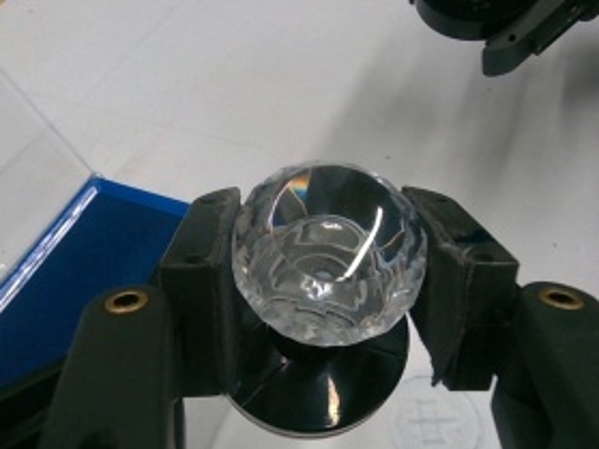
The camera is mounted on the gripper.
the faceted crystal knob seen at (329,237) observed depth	8 centimetres
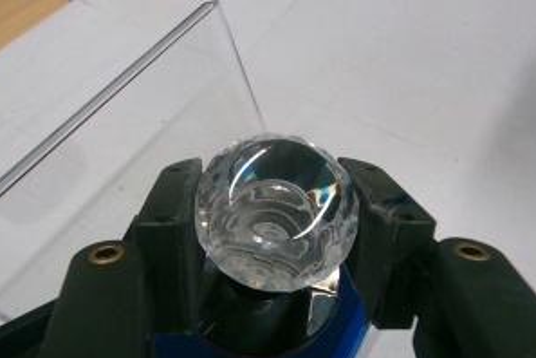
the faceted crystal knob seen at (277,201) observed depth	8 centimetres
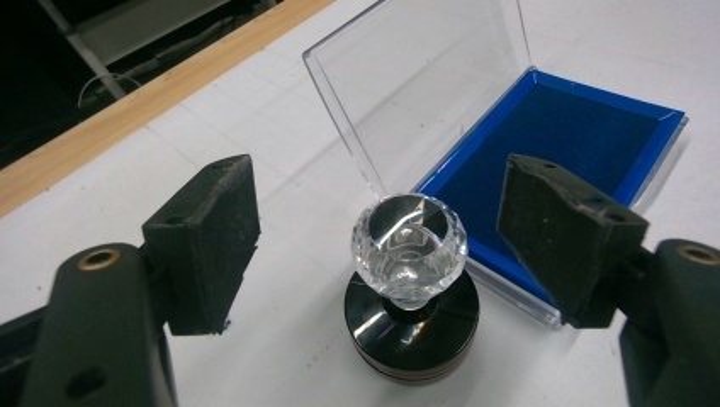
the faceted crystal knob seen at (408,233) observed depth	11 centimetres
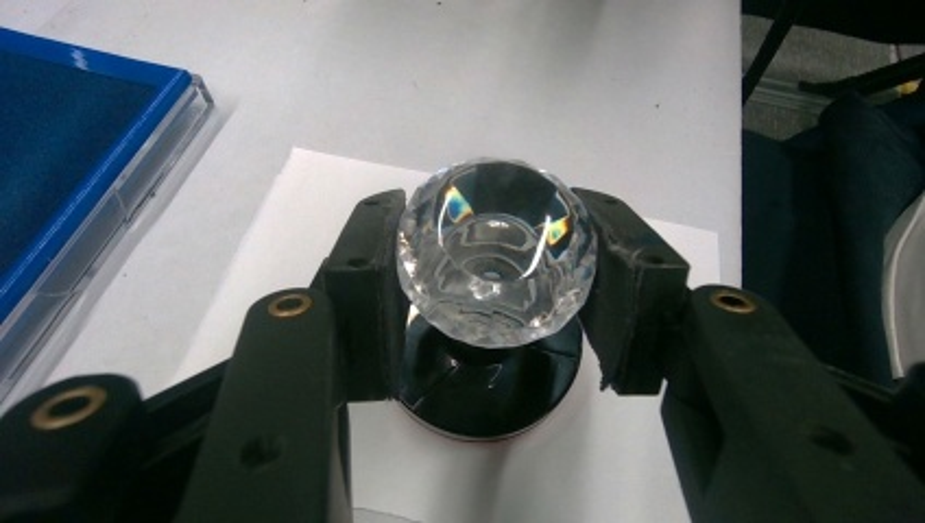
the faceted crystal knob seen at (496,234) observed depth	8 centimetres
